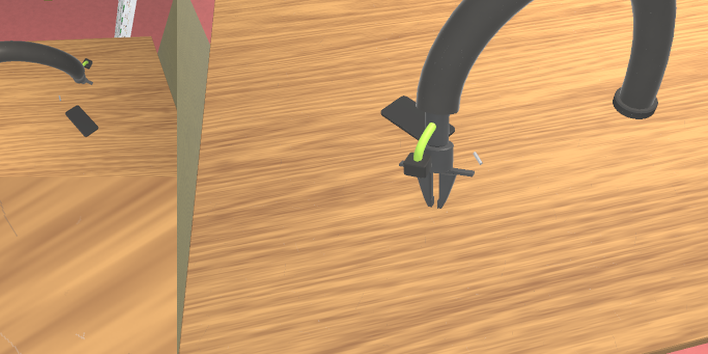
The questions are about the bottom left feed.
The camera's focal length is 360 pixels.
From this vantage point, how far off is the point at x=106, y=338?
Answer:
About 111 mm.
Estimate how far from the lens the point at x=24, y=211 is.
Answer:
That's 123 mm.
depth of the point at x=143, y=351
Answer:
Close to 111 mm.
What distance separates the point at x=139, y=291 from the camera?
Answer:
It's 116 mm away.
